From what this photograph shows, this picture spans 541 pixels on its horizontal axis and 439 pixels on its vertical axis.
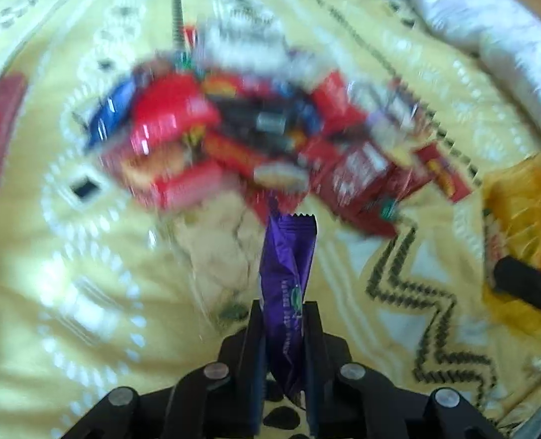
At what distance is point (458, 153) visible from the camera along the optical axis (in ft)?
1.142

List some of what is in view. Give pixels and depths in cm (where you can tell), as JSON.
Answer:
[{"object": "rolled pale quilt", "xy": [512, 35]}, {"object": "purple snack wrapper", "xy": [290, 260], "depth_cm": 10.5}, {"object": "yellow bedspread", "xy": [85, 270], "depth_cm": 16.7}]

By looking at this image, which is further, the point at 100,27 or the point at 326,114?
the point at 100,27

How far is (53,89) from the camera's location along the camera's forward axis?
0.253m

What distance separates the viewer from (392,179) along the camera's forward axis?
27.7 centimetres

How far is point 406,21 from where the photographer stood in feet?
2.109

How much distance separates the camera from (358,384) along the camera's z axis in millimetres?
69

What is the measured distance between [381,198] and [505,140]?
33.6 cm

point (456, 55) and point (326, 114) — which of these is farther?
point (456, 55)

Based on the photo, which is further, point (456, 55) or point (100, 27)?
point (456, 55)

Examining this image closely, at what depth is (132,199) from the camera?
205 mm

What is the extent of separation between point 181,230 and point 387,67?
17.22 inches

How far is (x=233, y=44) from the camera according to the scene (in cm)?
24.7

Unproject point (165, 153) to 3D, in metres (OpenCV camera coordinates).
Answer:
(-0.078, -0.050, 0.217)

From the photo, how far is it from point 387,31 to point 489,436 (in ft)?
2.322

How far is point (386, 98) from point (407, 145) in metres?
0.058

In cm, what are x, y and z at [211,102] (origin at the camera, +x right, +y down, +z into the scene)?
(-4.8, -9.6, 23.5)

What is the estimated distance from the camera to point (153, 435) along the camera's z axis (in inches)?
2.38
